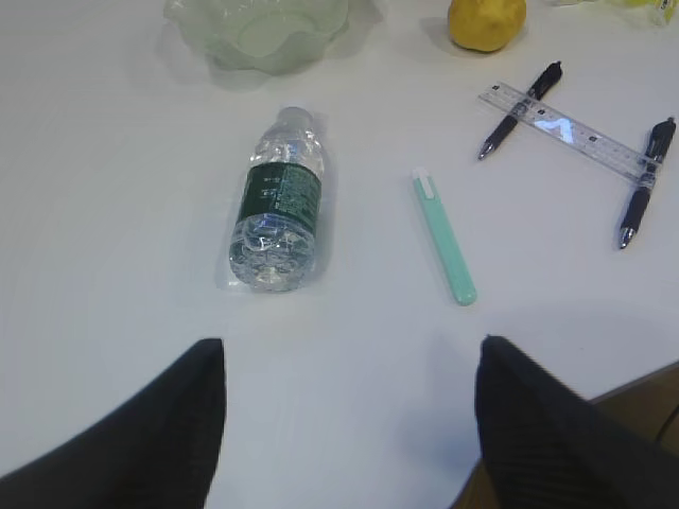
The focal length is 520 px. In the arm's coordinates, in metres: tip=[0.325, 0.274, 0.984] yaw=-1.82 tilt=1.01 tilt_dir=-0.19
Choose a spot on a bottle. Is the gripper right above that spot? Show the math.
Bottle: pixel (272, 246)
Spot straight below the gripper: below the picture
Error right in the picture: about -0.066 m
Error up in the picture: about 0.160 m
Picture right, in the arm's axes = (cos(yaw), sin(yaw)) = (cos(-1.82), sin(-1.82)) = (-0.247, -0.969)
Picture up, in the arm's axes = (-sin(yaw), cos(yaw)) = (0.969, -0.247)
Move = error right * picture right + error up * picture up = -0.066 * (-0.247, -0.969) + 0.160 * (0.969, -0.247) = (0.171, 0.024) m
Target = tip + move = (0.325, 0.274) + (0.171, 0.024) = (0.496, 0.298) m
Length of the move = sqrt(0.171^2 + 0.024^2) = 0.173 m
Lined up (within 0.02 m)? 0.173 >= 0.02, so no
